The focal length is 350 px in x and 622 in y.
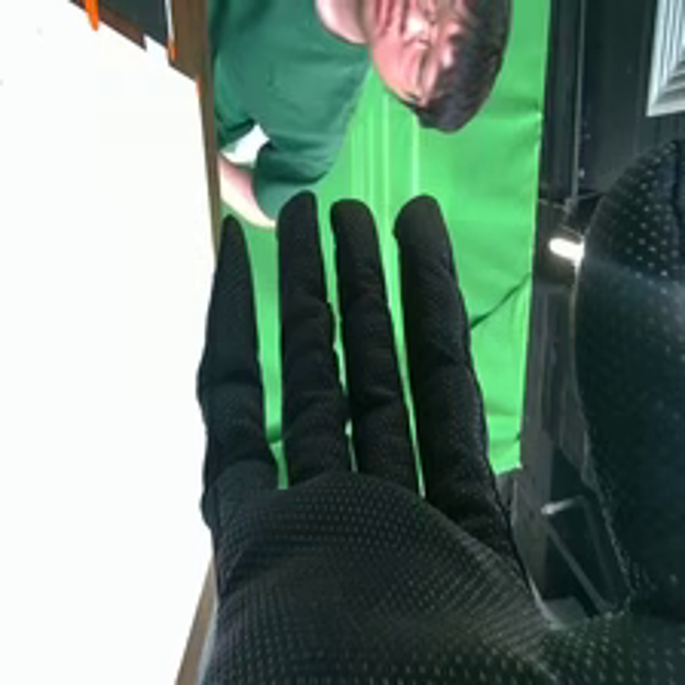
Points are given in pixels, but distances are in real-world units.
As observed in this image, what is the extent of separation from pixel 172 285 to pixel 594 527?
295.7cm

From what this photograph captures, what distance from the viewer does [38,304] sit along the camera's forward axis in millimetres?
172

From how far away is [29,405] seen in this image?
6.45 inches

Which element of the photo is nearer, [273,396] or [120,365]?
[120,365]

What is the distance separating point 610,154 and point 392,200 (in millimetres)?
1504

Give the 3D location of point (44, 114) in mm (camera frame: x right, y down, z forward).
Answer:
(-160, -67, 182)

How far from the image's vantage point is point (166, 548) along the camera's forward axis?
0.281 metres

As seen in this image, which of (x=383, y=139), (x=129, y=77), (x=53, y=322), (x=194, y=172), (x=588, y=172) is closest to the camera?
(x=53, y=322)

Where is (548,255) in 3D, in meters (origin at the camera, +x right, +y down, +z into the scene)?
(1.257, -0.295, 2.126)

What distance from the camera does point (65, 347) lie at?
7.38 inches

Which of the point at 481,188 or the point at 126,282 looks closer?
the point at 126,282

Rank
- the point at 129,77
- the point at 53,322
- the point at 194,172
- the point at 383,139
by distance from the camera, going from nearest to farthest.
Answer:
the point at 53,322, the point at 129,77, the point at 194,172, the point at 383,139

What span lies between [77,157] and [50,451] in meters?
0.098

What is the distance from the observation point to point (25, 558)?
0.158 meters

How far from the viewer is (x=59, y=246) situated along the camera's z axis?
0.187 metres

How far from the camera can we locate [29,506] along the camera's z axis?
162mm

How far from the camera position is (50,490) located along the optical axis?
0.569 feet

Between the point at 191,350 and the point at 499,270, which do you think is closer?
the point at 191,350

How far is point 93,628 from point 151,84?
24.1 cm

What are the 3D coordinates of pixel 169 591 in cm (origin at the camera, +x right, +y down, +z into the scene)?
(-14.4, 11.6, 28.1)

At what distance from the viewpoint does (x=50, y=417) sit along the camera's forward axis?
0.176m

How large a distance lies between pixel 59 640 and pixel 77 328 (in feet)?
0.305
